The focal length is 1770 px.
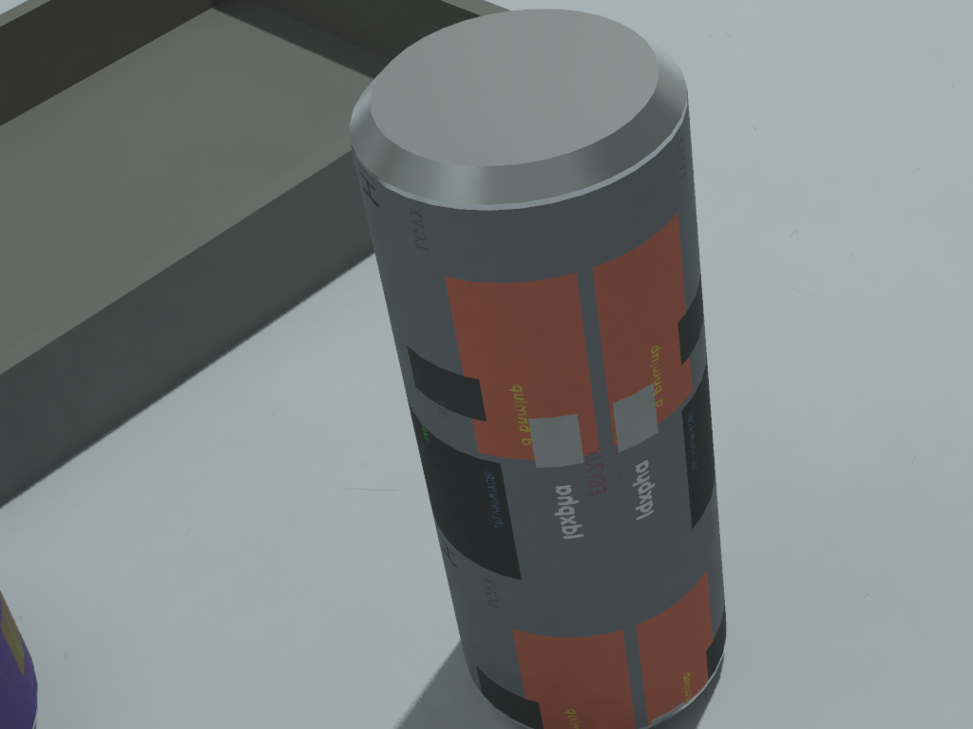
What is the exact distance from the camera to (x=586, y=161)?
0.257 m

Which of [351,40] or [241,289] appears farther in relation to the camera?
[351,40]

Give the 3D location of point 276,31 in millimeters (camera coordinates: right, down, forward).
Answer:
(-67, -107, 566)

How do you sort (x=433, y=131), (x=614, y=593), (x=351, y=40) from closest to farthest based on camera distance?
(x=433, y=131), (x=614, y=593), (x=351, y=40)

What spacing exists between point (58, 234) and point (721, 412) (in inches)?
7.88

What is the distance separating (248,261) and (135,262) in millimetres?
51

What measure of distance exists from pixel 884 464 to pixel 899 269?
0.228 ft

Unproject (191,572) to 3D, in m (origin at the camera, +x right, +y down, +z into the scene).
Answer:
(-0.065, 0.046, 0.391)

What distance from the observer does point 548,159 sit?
256 mm

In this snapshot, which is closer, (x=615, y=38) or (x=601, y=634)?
(x=615, y=38)

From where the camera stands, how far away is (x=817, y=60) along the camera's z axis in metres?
0.515

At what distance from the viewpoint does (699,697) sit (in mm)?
346

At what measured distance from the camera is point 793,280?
440mm

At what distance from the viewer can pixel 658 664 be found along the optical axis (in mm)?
327

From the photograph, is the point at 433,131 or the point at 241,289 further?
the point at 241,289

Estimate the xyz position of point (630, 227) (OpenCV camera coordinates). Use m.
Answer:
(0.022, -0.021, 0.265)

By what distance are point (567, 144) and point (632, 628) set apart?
0.101 meters

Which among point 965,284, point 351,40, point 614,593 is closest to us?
point 614,593

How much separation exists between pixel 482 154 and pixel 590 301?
0.029 meters

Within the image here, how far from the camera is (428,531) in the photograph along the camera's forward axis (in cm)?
39.1

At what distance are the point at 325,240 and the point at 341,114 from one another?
0.249ft

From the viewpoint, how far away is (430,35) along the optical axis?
288 millimetres

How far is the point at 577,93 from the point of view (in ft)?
0.881
